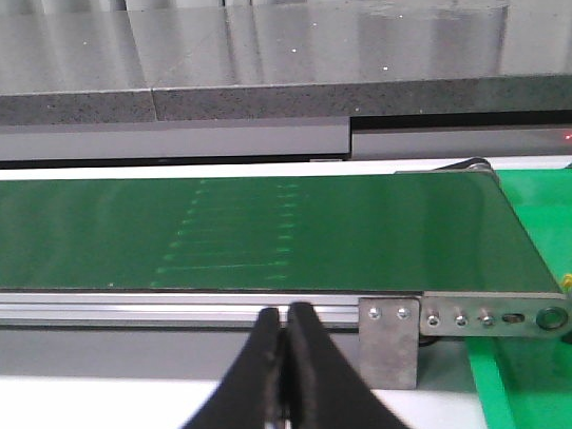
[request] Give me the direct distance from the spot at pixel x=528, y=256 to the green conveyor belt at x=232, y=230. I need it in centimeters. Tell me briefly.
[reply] 19 centimeters or so.
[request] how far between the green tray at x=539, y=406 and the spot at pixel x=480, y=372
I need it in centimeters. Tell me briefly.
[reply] ~4 centimeters
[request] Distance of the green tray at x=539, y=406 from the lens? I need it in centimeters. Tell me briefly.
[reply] 29 centimeters.
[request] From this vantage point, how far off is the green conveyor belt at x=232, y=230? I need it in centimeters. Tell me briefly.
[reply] Maybe 36 centimeters.
